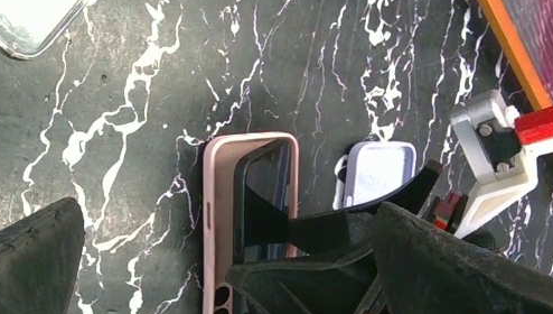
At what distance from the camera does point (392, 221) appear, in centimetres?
Depth: 13.6 cm.

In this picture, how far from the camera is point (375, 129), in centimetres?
41.9 cm or so.

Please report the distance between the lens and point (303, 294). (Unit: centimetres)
Point (303, 294) sits about 26.7 cm away.

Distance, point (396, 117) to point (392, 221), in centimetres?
~31.1 cm

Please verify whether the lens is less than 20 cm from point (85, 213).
no

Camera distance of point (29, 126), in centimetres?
Estimated at 25.7 cm.

